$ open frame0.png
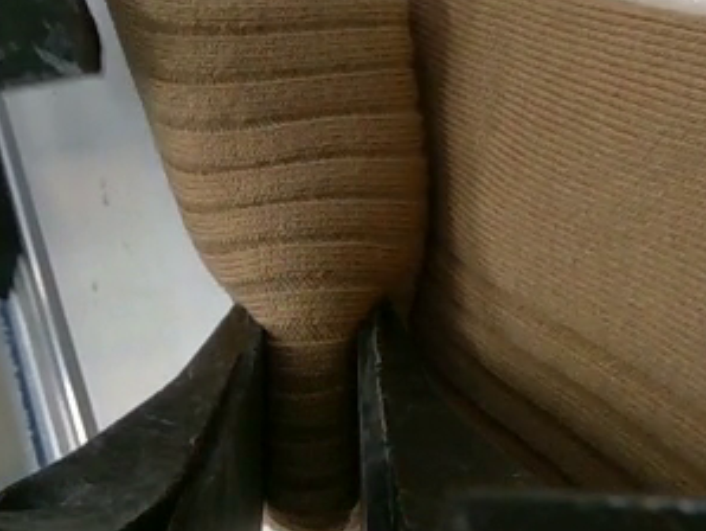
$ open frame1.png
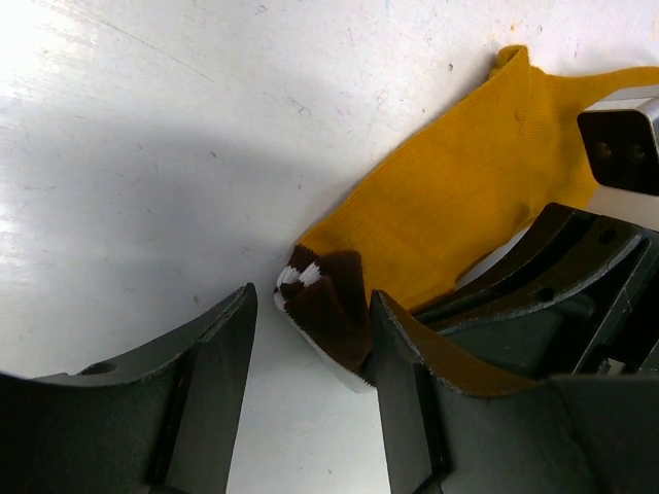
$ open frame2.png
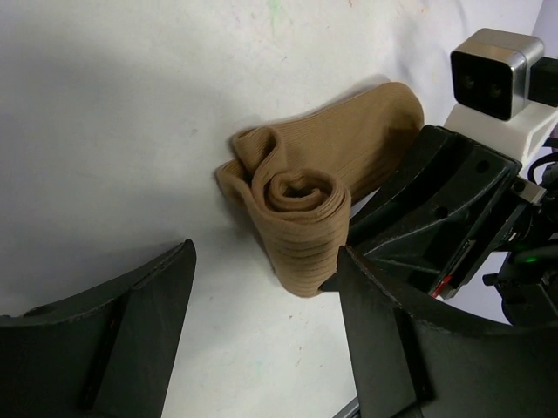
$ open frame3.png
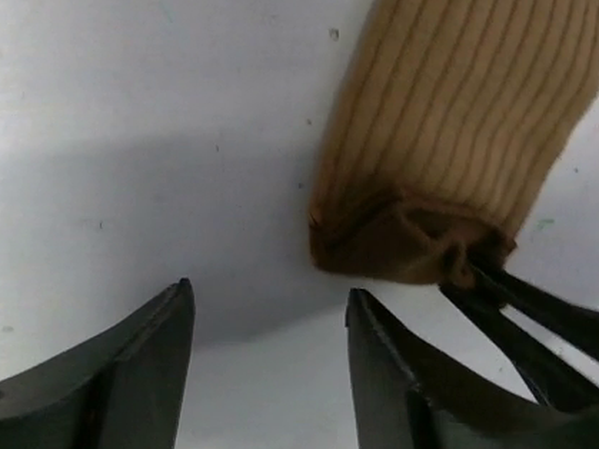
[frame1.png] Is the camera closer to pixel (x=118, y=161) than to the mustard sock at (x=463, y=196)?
yep
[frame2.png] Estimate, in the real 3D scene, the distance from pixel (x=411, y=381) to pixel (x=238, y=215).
roughly 11.9 cm
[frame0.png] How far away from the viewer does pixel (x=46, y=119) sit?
roughly 33.6 cm
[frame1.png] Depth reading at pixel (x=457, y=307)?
roughly 18.1 cm
